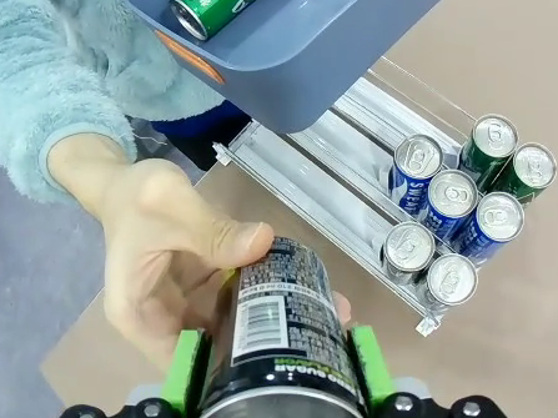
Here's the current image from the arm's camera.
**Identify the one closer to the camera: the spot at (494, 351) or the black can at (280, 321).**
black can at (280, 321)

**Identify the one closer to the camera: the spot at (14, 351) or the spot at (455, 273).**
spot at (455, 273)

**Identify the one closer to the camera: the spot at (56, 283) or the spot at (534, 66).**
spot at (534, 66)

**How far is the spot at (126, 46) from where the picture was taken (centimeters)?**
50.6

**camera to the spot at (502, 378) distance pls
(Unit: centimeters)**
49.4

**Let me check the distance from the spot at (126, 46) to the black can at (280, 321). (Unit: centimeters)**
48.1

